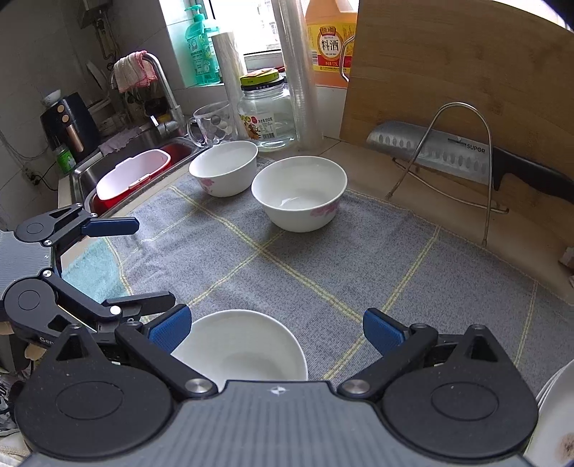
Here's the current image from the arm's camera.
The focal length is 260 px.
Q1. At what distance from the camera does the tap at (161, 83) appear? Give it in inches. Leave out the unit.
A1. 23

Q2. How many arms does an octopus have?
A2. Eight

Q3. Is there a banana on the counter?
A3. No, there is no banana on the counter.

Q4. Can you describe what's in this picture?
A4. A black gripper reaches over a kitchen counter with white bowls on a grey mat, next to a sink, a glass jar and a wooden board.

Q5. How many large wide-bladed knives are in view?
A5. One

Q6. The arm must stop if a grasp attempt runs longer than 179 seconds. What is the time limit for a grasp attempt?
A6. 179 seconds

